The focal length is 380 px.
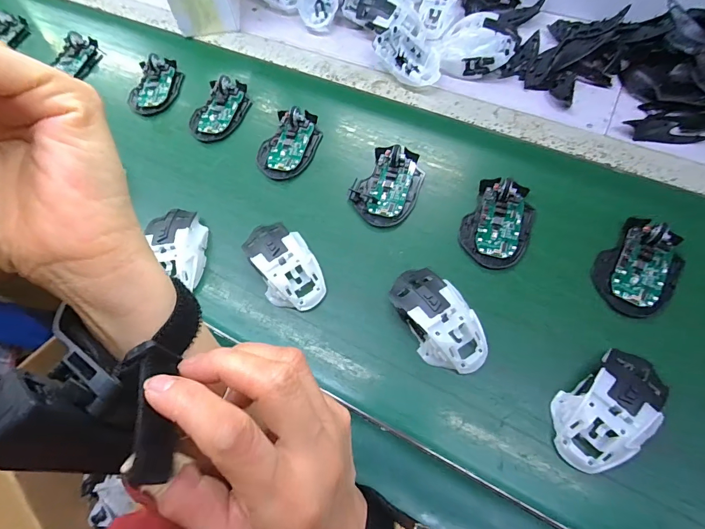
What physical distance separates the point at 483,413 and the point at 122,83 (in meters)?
0.689

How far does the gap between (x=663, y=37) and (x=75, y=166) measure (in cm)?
73.0

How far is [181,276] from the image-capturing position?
42.6 cm

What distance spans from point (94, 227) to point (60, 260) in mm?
19

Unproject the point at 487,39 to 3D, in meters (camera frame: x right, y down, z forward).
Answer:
(0.199, -0.333, 0.568)

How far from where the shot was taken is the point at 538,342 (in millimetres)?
379

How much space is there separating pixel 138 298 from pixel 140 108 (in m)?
0.519

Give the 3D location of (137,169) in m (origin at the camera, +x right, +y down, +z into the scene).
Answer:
(-0.289, -0.127, 0.516)

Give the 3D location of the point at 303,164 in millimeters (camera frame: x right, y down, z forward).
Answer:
(-64, -132, 509)

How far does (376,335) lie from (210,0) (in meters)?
0.605

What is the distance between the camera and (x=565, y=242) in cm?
42.9

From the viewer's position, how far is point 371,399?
1.218 ft

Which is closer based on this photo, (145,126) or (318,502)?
(318,502)

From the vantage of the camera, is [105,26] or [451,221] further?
[105,26]

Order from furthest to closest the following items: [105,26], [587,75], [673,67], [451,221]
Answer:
[105,26] → [587,75] → [673,67] → [451,221]

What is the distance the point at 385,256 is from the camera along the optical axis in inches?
17.28

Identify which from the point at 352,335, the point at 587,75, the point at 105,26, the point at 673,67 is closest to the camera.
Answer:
the point at 352,335

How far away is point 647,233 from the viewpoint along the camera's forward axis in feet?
1.343

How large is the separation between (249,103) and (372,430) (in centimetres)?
47.7

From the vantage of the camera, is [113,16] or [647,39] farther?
[113,16]

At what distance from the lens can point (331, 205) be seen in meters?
0.475

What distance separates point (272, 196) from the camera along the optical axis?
490mm

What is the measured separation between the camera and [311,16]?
0.650 metres
